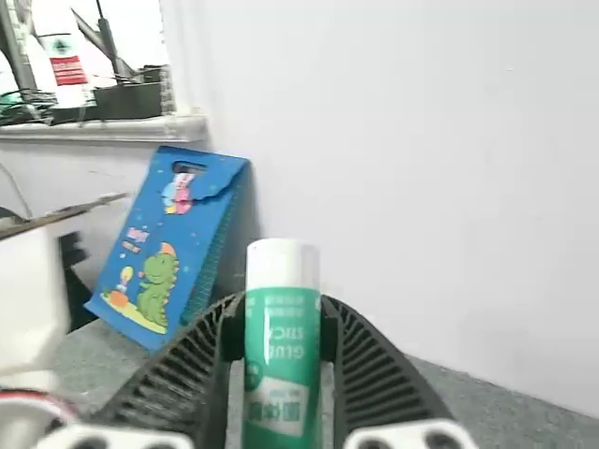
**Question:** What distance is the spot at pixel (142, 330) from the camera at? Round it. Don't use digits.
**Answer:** Fifty-seven centimetres.

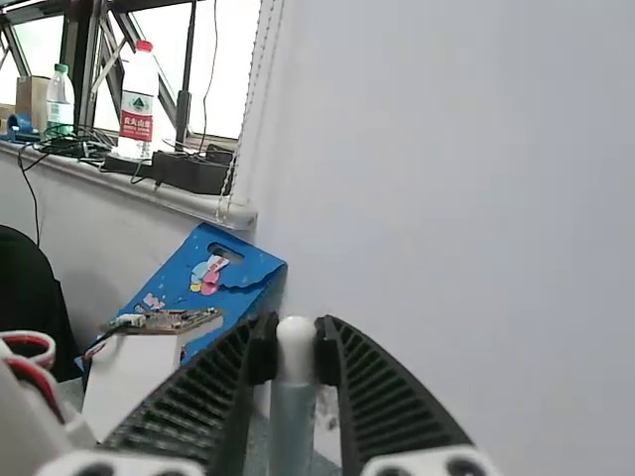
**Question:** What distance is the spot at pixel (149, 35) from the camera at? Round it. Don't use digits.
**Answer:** One hundred six centimetres.

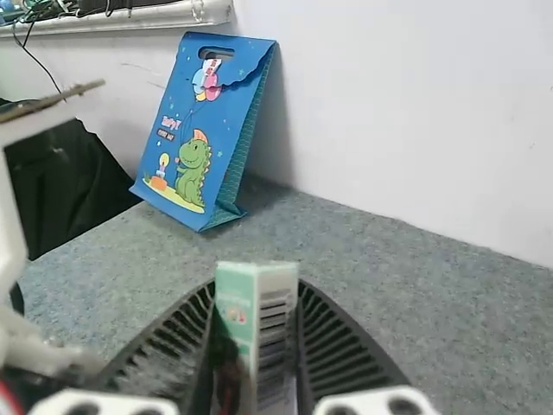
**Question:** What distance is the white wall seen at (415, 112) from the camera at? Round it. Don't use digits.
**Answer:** Forty-two centimetres.

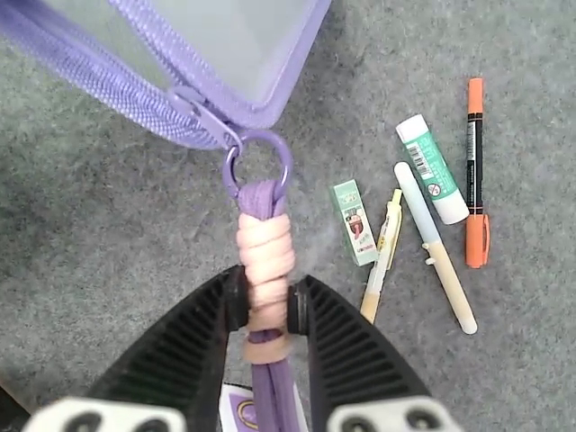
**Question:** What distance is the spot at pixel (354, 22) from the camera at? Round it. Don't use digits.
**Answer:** Twenty-nine centimetres.

